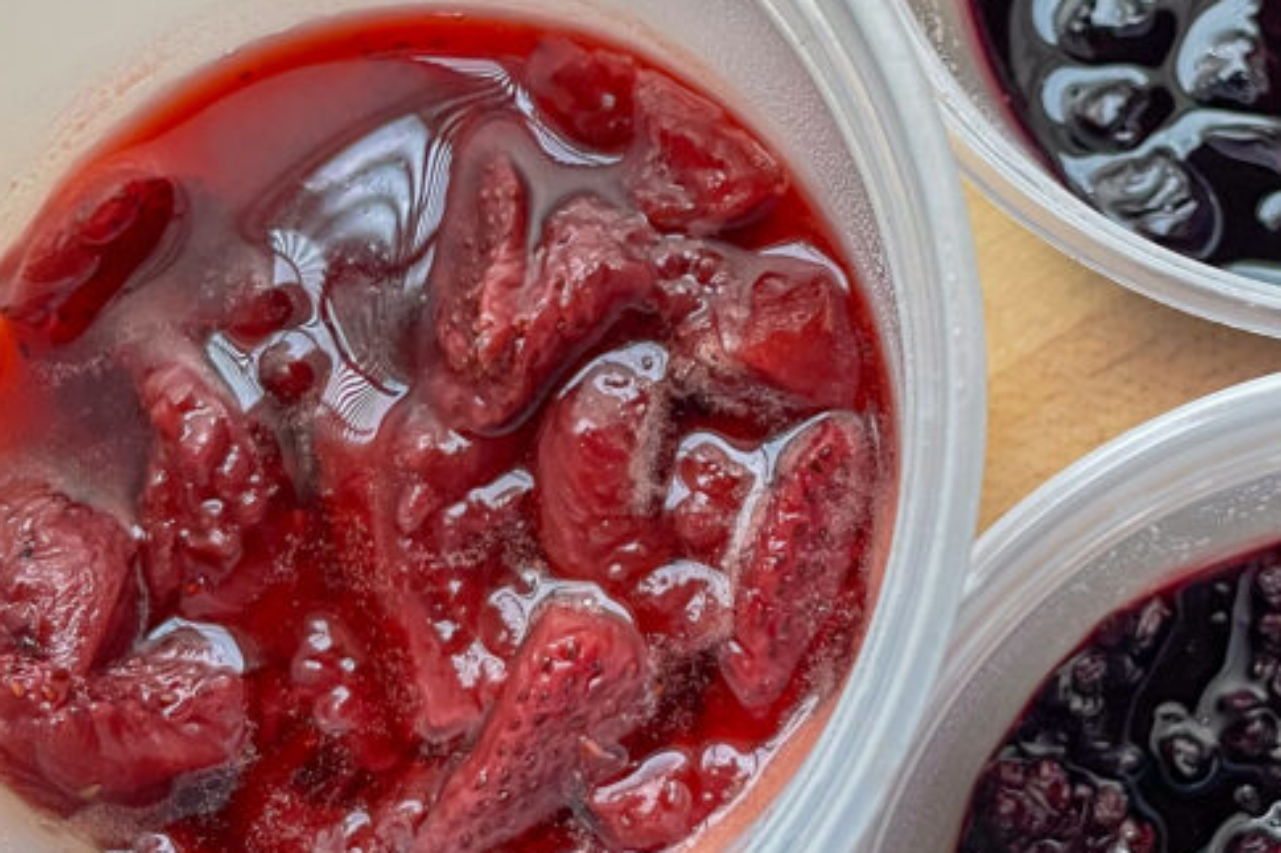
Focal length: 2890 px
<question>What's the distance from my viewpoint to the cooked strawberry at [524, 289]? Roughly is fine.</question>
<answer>0.30 m</answer>
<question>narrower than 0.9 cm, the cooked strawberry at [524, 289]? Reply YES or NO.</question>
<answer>NO</answer>
